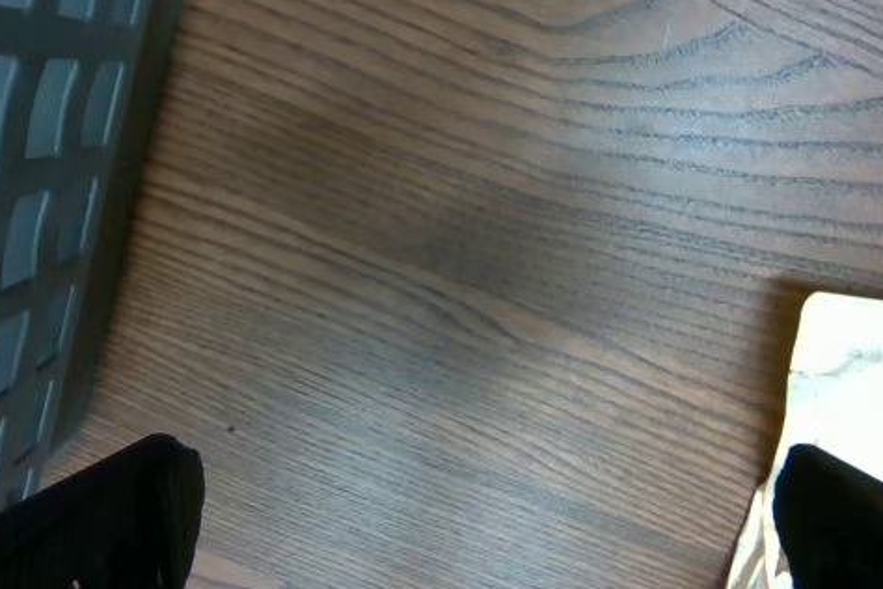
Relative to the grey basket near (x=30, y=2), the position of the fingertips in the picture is lower.
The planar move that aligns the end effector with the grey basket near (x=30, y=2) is 9.8 cm left and 6.5 cm up.
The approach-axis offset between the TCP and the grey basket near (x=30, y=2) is 7.1 cm.
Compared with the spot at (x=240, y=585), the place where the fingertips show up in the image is higher.
